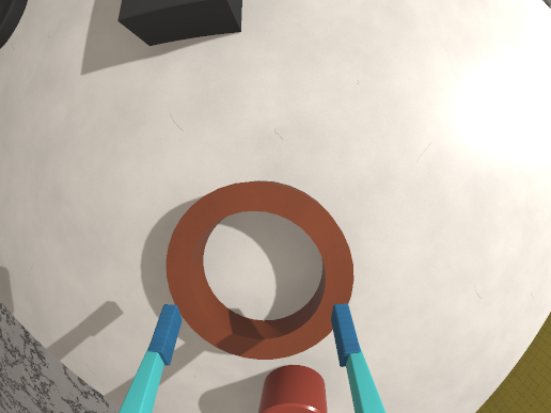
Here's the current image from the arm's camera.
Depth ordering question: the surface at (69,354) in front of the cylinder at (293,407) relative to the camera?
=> Nope.
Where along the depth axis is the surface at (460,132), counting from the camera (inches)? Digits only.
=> 6.2
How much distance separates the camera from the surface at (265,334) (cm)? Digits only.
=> 16.2
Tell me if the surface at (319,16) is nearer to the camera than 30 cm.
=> Yep.
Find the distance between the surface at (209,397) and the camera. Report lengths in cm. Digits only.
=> 19.3
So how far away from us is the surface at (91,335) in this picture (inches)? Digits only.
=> 7.8
